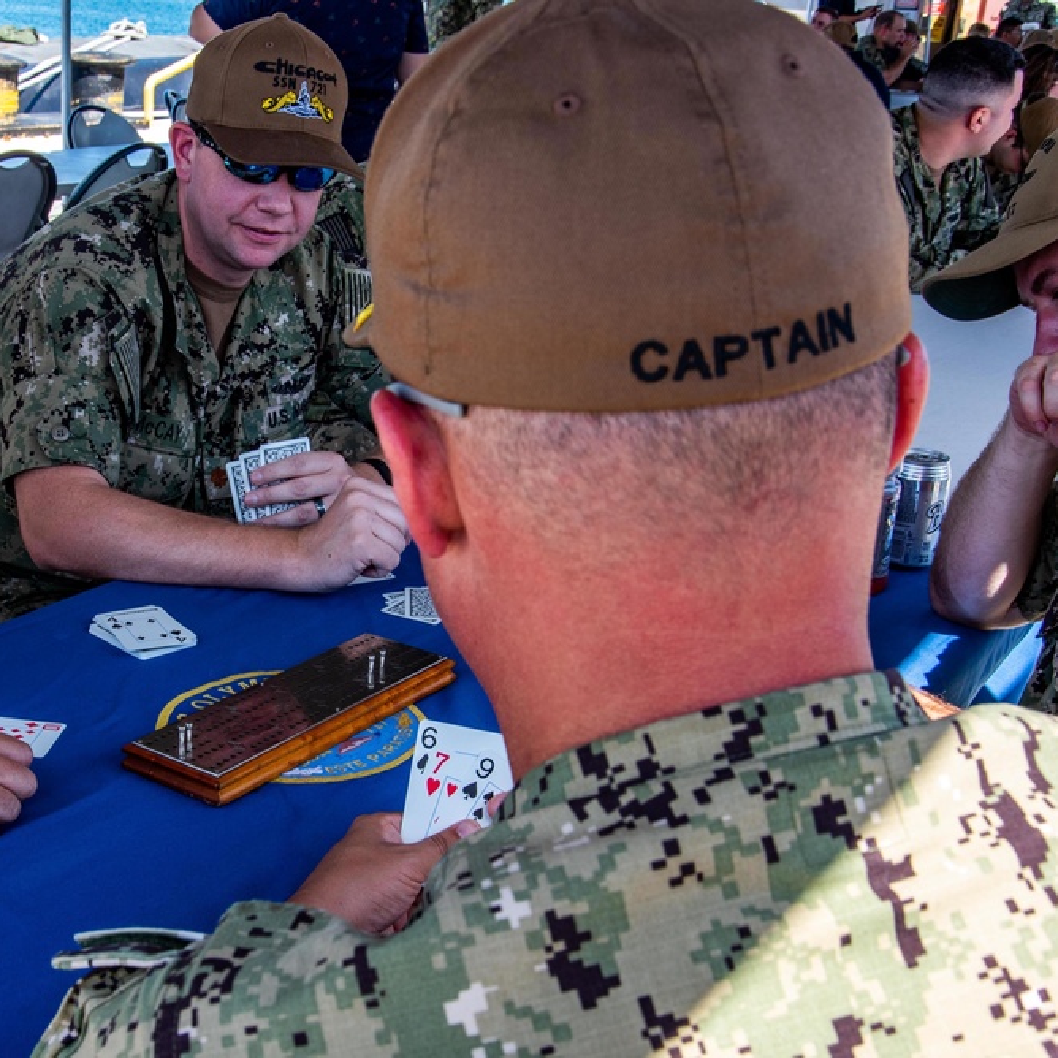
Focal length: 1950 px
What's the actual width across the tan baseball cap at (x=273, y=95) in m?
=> Probably around 0.15 meters.
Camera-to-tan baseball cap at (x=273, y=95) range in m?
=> Roughly 2.02 meters.
